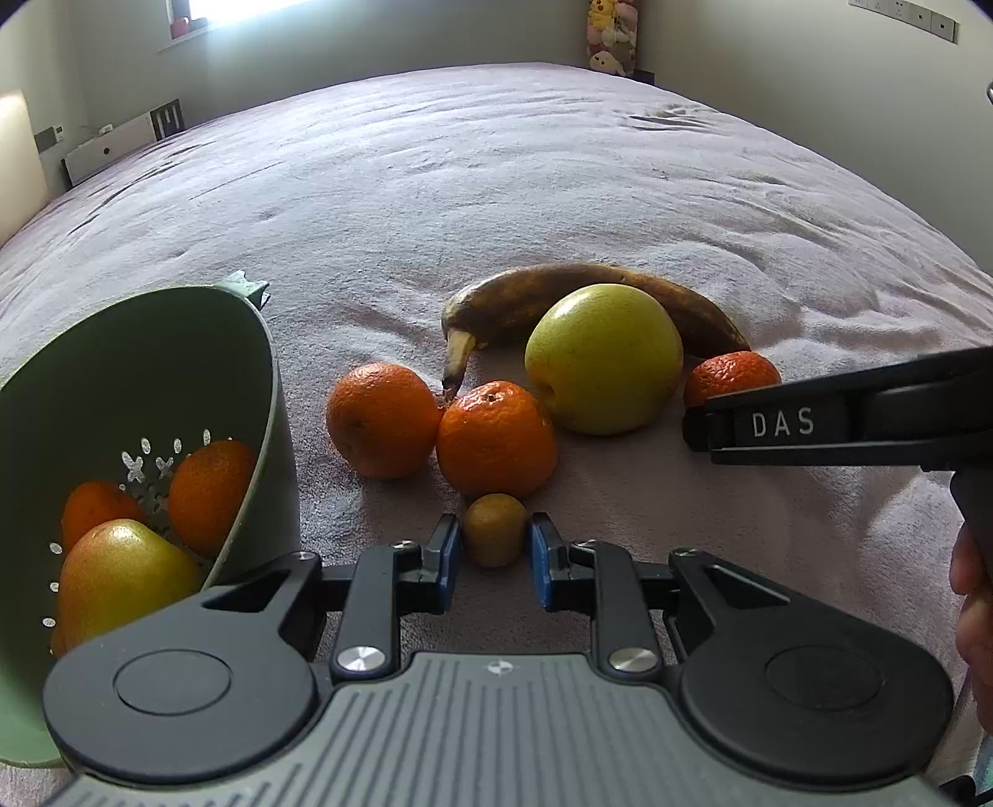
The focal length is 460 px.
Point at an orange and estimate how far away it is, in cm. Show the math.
Location: (494, 435)
Endpoints: (437, 438), (555, 440)
Size in the image = √((555 − 437)² + (440 − 438)²) = 118 px
True size ≈ 4.4 cm
Distance from the camera = focal length × true size / size in the image = 460 × 4.4 / 118 = 17.2 cm
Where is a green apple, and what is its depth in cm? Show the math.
Location: (605, 357)
Endpoints: (561, 300), (652, 420)
Size in the image = √((652 − 561)² + (420 − 300)²) = 151 px
True size ≈ 6.3 cm
Distance from the camera = focal length × true size / size in the image = 460 × 6.3 / 151 = 19.2 cm
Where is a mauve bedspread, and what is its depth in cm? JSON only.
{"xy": [370, 197], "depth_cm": 38.7}
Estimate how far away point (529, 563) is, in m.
0.160
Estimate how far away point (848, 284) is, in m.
0.287
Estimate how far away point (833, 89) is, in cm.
99.2
